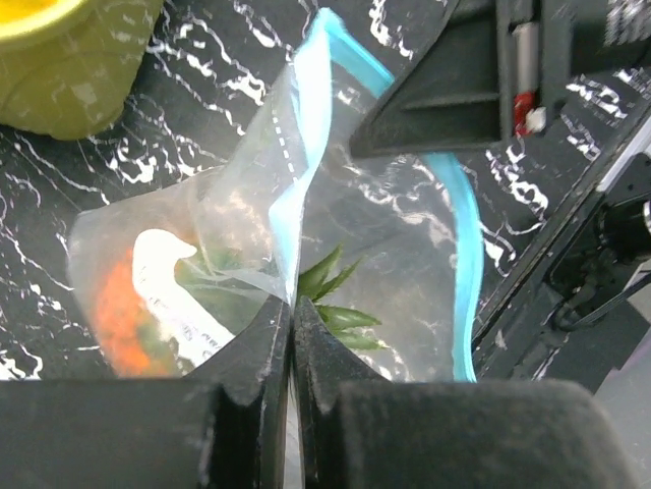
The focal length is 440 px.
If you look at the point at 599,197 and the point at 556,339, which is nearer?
the point at 556,339

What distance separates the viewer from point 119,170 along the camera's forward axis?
0.382m

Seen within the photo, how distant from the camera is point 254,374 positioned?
0.081 meters

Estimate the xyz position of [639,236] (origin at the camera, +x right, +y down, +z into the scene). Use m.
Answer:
(0.289, -0.007, 0.421)

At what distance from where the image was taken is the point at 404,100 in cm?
21.4

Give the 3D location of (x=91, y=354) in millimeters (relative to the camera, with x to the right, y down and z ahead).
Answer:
(-192, 90, 346)

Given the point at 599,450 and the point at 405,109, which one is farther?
the point at 405,109

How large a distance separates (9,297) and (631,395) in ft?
1.895

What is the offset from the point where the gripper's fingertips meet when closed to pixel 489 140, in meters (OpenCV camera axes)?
(0.087, -0.068, 0.060)

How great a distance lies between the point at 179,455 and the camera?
35 mm

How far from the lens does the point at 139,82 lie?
0.403 metres

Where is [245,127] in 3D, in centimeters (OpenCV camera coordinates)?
(-7.6, -11.1, 41.6)

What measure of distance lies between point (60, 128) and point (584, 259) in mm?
503

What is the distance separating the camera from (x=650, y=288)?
0.476 m

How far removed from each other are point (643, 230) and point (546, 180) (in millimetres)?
100

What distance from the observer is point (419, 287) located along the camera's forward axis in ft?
1.202

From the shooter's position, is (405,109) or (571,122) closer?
(405,109)

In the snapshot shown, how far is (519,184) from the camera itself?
469 millimetres

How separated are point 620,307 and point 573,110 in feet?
0.716

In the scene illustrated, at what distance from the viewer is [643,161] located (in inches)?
19.79

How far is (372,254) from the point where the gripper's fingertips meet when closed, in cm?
21.9

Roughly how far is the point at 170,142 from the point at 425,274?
0.256m

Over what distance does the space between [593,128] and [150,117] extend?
0.473m

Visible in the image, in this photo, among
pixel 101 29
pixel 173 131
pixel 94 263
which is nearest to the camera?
pixel 101 29

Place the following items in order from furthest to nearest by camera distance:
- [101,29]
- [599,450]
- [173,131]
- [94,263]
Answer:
[173,131] → [94,263] → [101,29] → [599,450]

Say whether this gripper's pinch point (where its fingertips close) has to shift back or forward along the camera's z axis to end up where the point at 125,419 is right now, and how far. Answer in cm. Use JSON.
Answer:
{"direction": "back", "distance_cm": 11.7}

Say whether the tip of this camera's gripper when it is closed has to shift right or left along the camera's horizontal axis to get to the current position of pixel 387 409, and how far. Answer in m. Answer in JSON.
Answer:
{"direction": "right", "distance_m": 0.016}
